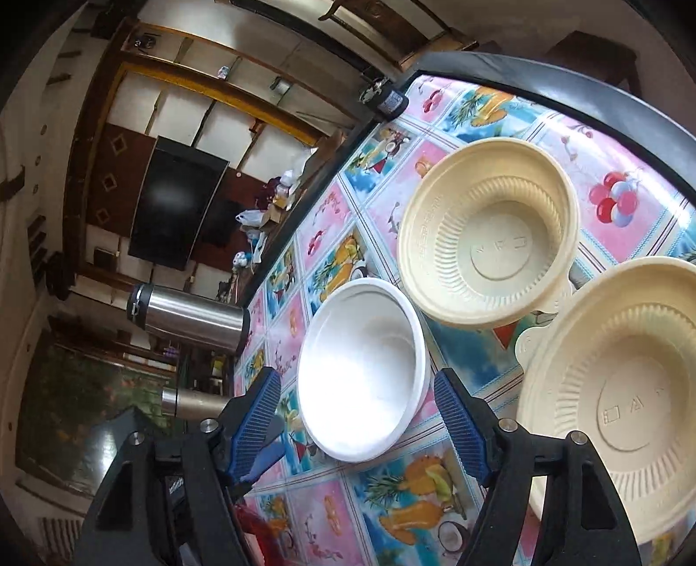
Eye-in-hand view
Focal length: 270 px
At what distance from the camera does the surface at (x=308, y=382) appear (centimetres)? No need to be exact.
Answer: approx. 25 cm
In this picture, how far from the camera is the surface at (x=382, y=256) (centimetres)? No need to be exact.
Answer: approx. 30 cm
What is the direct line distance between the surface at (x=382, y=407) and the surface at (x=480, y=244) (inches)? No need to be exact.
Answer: approx. 7 in
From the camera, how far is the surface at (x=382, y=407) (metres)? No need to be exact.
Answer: approx. 0.23 m
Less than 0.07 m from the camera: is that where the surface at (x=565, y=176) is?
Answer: nope
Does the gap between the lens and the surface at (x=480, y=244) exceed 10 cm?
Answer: yep
